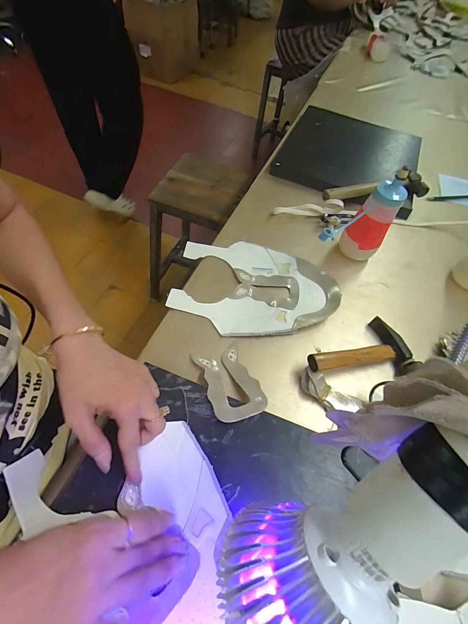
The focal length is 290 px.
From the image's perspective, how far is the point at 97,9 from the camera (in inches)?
34.47

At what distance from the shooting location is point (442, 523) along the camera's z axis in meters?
0.10

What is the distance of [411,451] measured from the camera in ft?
0.38

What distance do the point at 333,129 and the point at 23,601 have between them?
0.91 metres

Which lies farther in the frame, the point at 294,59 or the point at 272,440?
the point at 294,59

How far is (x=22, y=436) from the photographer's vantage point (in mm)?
300

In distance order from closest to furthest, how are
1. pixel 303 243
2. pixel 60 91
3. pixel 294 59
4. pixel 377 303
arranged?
pixel 377 303 → pixel 303 243 → pixel 60 91 → pixel 294 59

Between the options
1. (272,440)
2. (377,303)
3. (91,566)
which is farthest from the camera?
(377,303)

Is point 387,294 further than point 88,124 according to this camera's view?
No

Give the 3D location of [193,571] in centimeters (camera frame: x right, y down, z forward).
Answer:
(-3.6, 23.0, 25.4)

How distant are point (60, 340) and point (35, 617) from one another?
7.64 inches

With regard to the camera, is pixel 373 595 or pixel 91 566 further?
pixel 91 566

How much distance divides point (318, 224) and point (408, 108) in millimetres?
627

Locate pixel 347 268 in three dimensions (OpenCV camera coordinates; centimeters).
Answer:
(19.9, -7.6, 50.3)

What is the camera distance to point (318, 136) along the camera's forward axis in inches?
27.99

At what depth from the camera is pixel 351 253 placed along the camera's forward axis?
1.634 ft

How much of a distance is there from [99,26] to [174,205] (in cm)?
65.6

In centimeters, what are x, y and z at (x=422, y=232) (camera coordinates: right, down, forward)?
(37.8, -15.9, 57.3)

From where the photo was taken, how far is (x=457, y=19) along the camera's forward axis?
1358 mm

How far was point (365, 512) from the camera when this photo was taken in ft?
0.38

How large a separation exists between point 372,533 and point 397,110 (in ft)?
3.53

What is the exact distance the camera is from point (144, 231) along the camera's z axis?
54.96 inches

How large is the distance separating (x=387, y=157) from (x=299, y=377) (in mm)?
575
